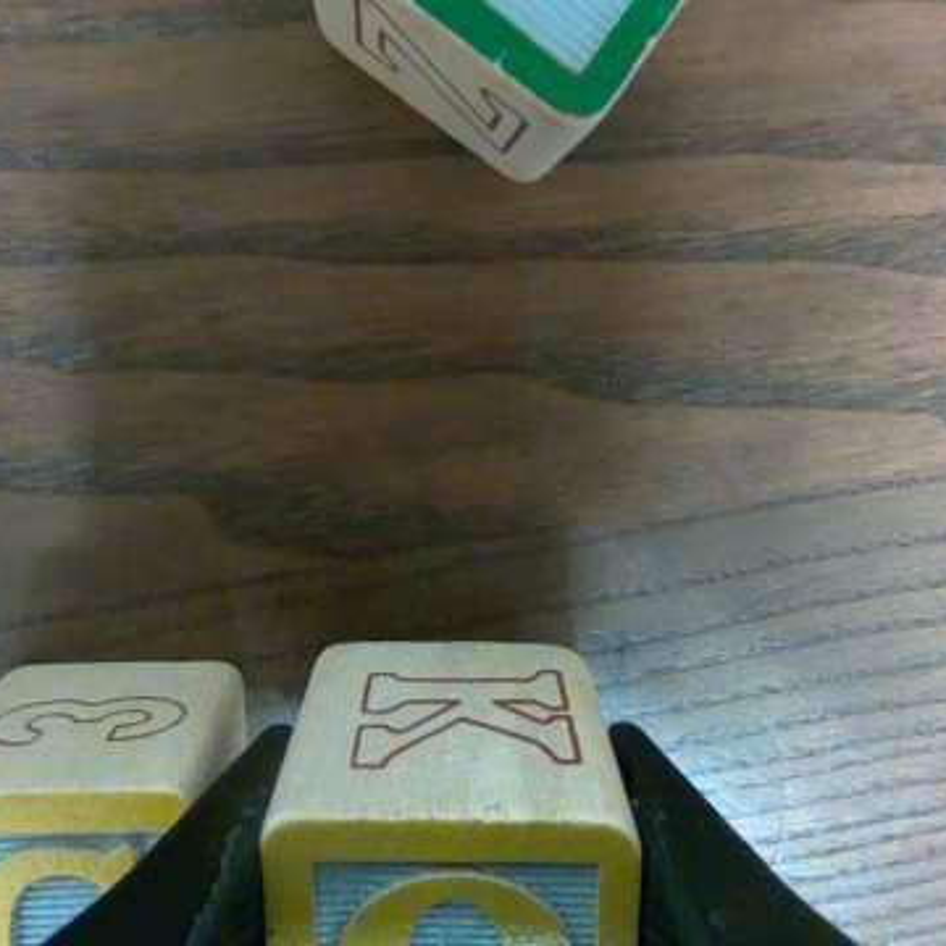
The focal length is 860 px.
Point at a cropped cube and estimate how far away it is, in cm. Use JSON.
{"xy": [450, 826], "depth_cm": 7.1}
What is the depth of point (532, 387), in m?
0.103
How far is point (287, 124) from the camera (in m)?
0.096
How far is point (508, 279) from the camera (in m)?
0.101
